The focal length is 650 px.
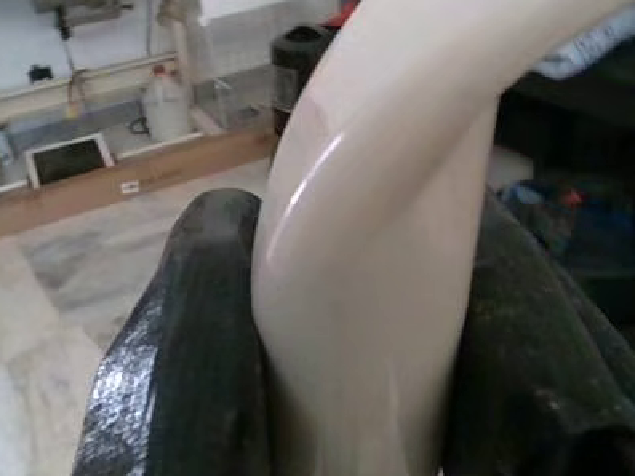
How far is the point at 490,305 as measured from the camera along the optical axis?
0.221 ft

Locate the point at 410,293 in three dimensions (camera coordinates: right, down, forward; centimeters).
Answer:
(0.8, 0.5, 5.9)

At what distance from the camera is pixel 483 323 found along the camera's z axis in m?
0.067

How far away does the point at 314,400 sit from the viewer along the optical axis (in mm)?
65

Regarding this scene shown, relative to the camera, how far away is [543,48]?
0.231ft

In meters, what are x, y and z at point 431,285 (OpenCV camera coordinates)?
(0.010, 0.004, 0.060)

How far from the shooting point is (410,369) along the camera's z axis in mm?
64

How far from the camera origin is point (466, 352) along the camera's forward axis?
68 mm

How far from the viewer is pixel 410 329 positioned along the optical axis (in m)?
0.061

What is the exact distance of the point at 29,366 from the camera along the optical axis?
46.96 inches

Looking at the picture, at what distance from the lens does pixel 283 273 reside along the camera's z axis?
60 mm

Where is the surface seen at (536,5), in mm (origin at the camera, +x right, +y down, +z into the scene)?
(22, -24, 67)
